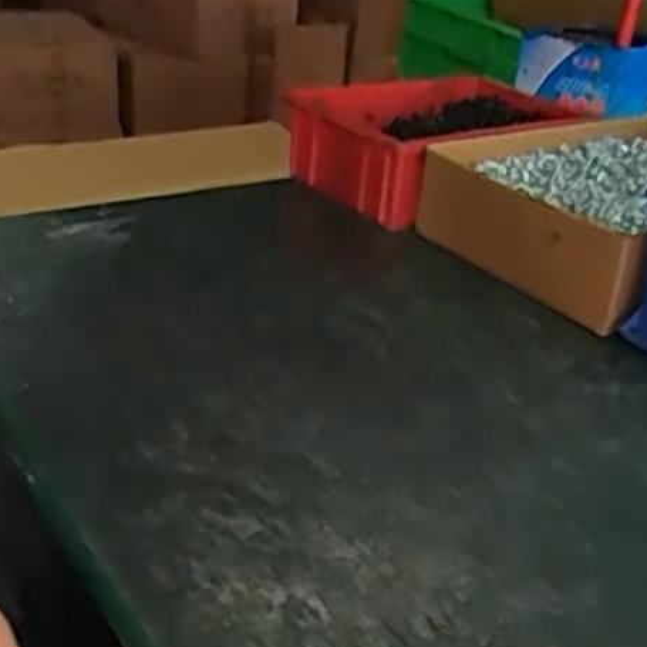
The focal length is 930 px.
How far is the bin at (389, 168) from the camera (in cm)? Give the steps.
Endpoints: (290, 136), (592, 117)
True size ≈ 22.2 cm
Size in pixels = √((592 - 290)² + (136 - 117)²) = 303 px
Distance = focal length × true size / size in pixels = 930 × 22.2 / 303 = 68.1 cm
